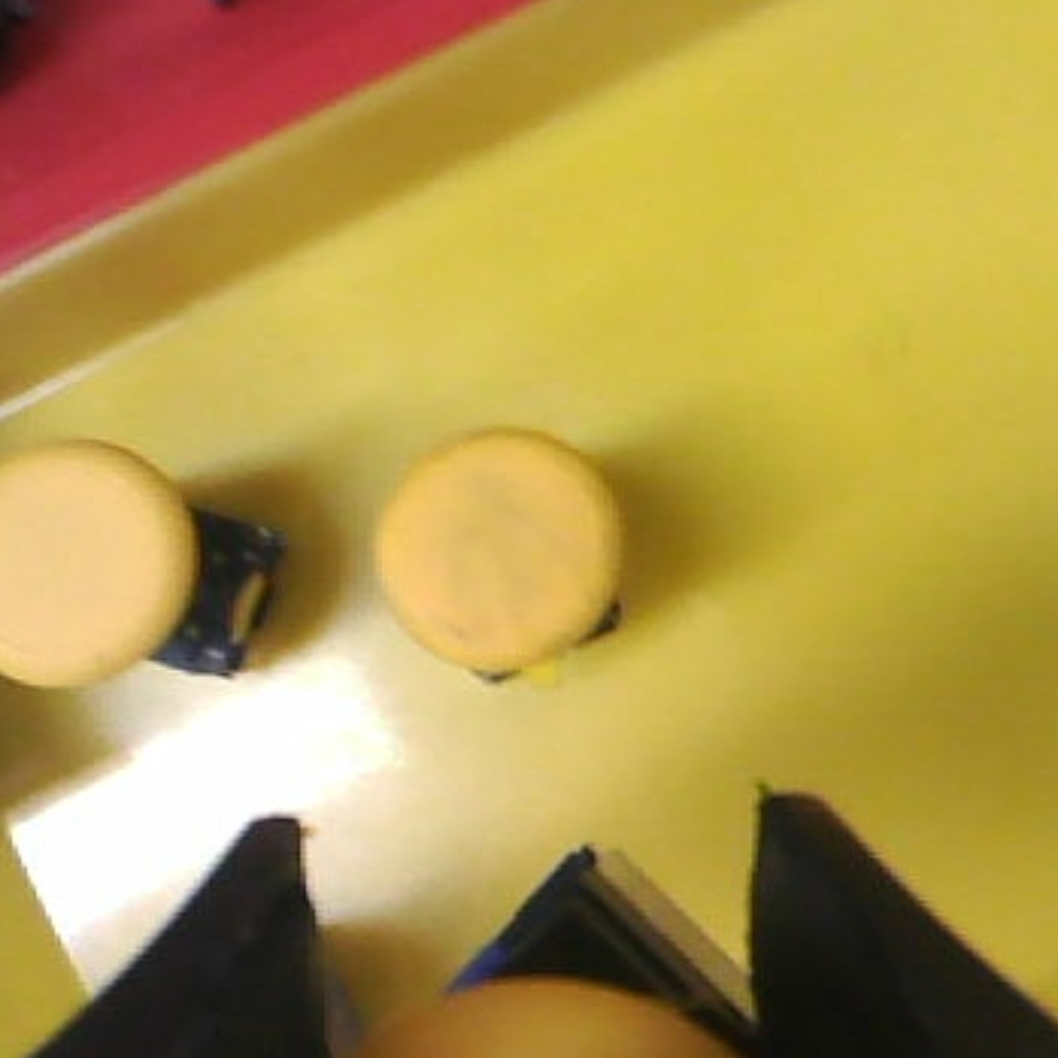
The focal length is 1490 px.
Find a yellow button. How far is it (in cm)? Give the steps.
Position in the image: (68, 550)
Edges: (30, 450), (105, 674)
Span in pixels = sqrt((105 - 30)^2 + (674 - 450)^2) = 236 px
Physical span: about 3.6 cm
Distance from the camera = focal length * physical span / span in pixels = 1490 * 3.6 / 236 = 22.7 cm
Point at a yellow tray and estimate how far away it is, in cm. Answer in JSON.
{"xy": [986, 231], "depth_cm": 30.4}
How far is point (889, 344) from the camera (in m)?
0.301
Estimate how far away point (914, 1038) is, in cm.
7.9
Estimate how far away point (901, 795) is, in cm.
29.1
